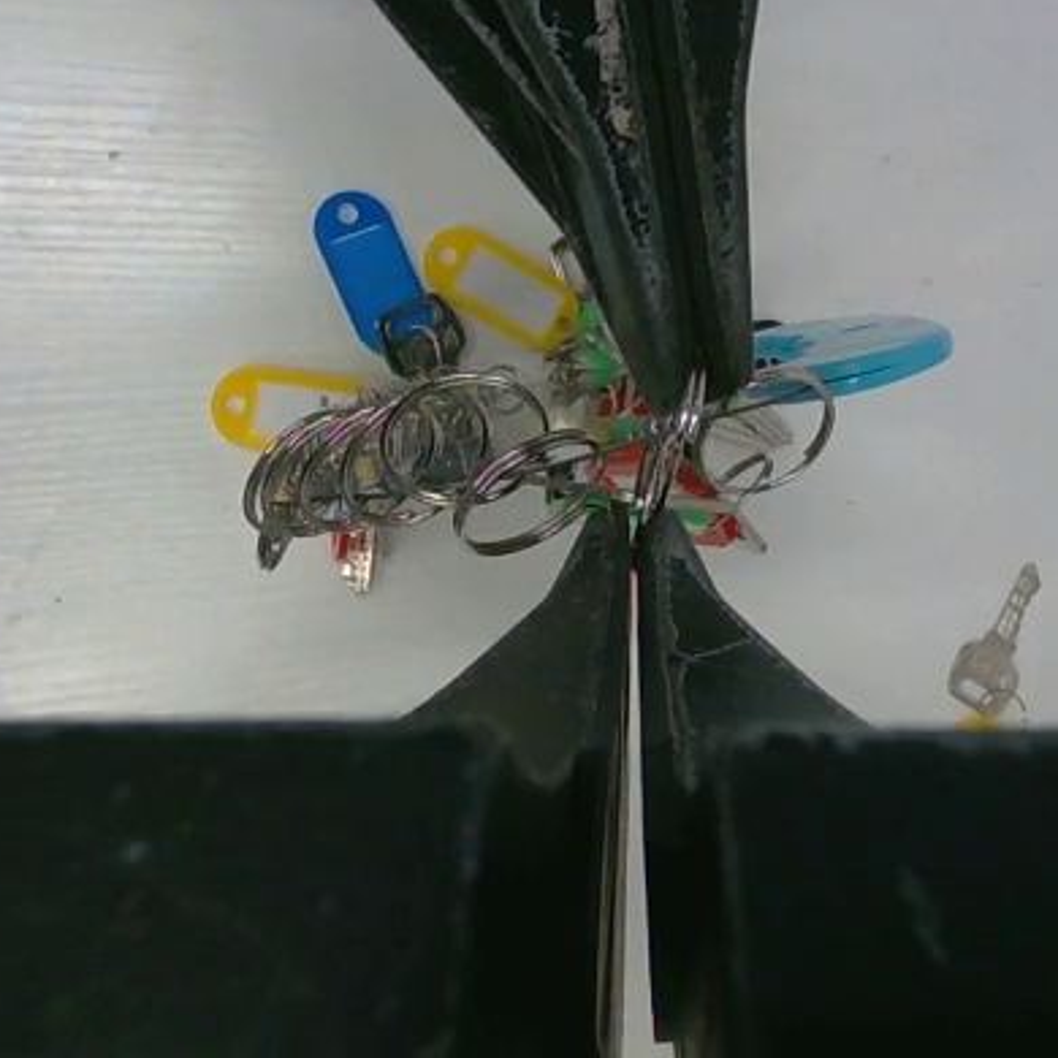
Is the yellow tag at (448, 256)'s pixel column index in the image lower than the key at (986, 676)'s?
yes
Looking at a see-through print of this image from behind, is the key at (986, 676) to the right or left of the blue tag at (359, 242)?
left
